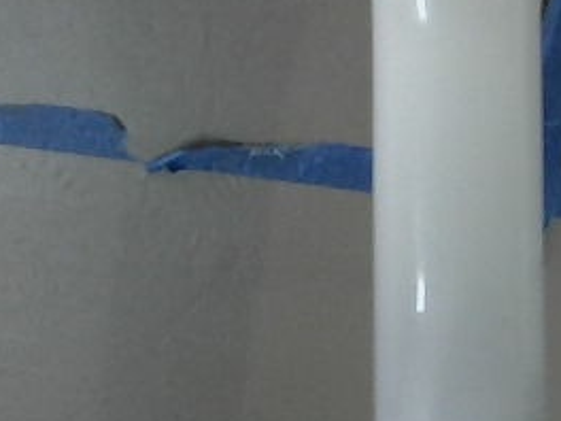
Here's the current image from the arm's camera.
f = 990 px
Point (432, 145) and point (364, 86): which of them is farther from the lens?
Between point (432, 145) and point (364, 86), the greater distance from the camera belongs to point (364, 86).
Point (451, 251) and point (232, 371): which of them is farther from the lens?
Between point (451, 251) and point (232, 371), the greater distance from the camera belongs to point (232, 371).
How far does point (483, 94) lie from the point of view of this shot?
Point (483, 94) appears at a camera distance of 12.8 centimetres.
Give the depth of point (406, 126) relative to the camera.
In this image, the depth of point (406, 126) is roughly 13.1 centimetres.
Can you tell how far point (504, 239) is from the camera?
From the viewpoint of this photo, point (504, 239) is 13.1 centimetres away.
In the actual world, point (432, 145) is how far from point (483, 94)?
The vector from point (432, 145) to point (483, 94) has a length of 1.0 centimetres.
